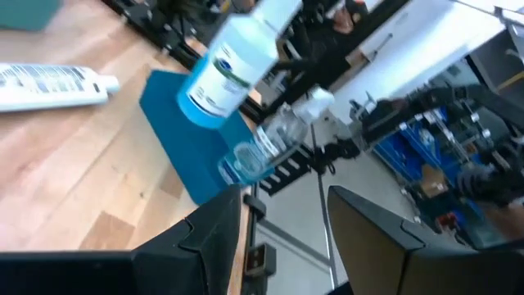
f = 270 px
- Right or left — which way should the gripper go to line up with the small white bottle at (38, 86)?
= left
- Imagine someone sliding the small teal tray at (172, 125) over to the small white bottle at (38, 86). Right or left, in the image?
= left
